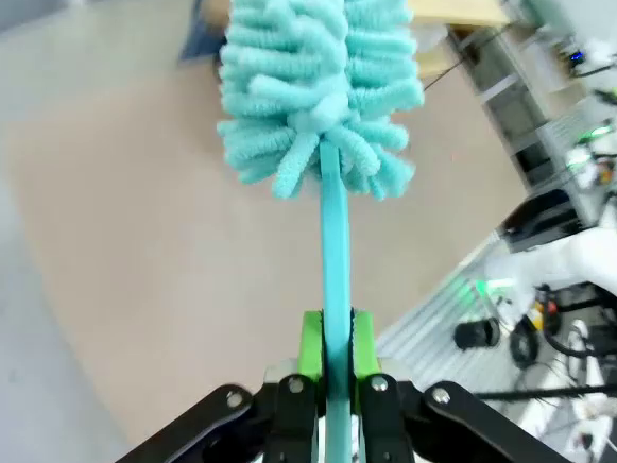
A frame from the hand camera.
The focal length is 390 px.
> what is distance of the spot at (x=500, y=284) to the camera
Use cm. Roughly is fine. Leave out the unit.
101
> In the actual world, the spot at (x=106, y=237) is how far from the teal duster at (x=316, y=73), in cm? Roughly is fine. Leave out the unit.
50
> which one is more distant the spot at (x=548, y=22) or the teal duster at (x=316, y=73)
spot at (x=548, y=22)
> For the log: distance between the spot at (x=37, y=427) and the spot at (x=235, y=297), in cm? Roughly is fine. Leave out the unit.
37
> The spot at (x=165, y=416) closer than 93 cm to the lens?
Yes.
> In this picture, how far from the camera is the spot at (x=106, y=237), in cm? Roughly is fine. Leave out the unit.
51
